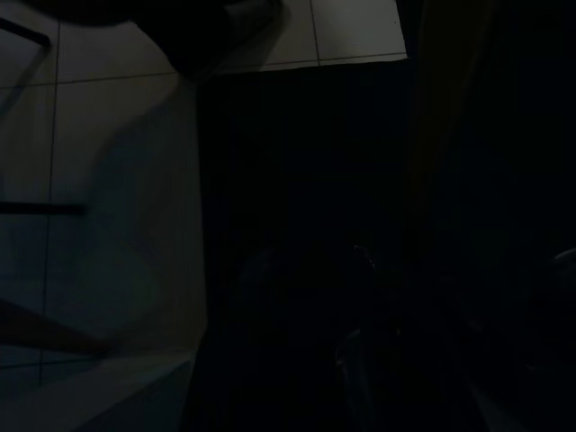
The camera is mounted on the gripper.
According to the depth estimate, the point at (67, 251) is 75.6 cm from the camera.
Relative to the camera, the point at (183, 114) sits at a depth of 80.9 cm.
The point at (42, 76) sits 83.7 cm from the camera.
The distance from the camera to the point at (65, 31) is 86.3 cm.
